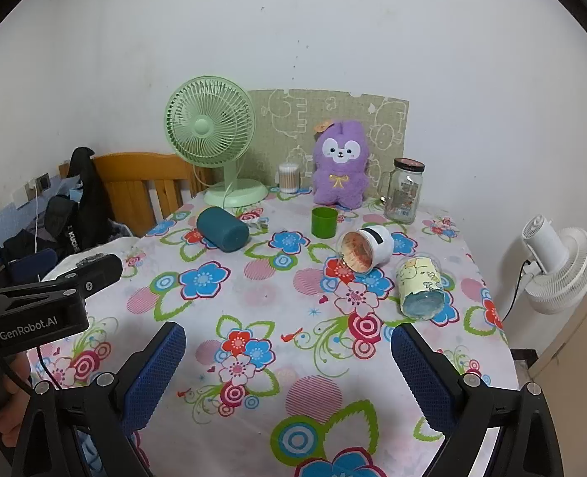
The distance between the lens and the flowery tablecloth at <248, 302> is 355 millimetres.
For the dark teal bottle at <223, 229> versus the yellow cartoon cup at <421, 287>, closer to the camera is the yellow cartoon cup.
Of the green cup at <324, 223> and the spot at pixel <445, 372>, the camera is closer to the spot at pixel <445, 372>.
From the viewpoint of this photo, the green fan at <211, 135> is 499 millimetres away.
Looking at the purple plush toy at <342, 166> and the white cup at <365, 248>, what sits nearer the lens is the white cup.
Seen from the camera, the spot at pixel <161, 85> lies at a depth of 655 millimetres.
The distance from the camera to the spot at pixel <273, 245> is 483 millimetres.
